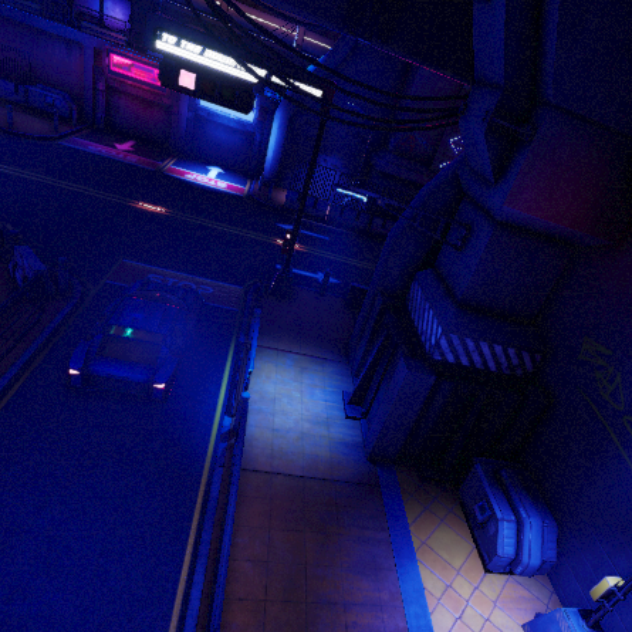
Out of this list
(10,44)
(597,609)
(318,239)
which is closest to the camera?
(597,609)

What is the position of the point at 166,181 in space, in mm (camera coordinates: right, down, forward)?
(-7772, -7052, 26153)

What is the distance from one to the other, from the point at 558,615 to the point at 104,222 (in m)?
19.6

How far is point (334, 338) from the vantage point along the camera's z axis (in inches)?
620

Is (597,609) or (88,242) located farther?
(88,242)

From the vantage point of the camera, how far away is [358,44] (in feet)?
90.5

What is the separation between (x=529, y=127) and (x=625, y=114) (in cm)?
168

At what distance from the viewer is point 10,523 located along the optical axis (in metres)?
7.90

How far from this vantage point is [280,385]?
1267cm

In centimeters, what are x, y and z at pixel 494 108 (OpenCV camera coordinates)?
(331, -375, 835)

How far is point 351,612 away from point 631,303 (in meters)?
8.11

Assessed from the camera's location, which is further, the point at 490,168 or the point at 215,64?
the point at 215,64

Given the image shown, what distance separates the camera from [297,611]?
7337mm

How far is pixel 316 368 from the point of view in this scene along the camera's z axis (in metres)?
13.9

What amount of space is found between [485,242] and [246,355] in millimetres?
7435

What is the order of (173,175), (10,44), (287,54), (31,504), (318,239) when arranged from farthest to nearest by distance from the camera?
(287,54) → (10,44) → (173,175) → (318,239) → (31,504)

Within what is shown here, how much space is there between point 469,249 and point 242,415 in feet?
20.0

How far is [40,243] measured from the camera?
54.1ft

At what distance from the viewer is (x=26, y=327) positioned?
39.9 feet

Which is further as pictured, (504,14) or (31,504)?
(31,504)

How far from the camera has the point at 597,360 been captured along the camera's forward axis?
9.23 metres

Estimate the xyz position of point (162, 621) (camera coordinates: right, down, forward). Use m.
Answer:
(-2.37, 4.78, 7.00)

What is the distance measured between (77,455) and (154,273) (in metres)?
8.55
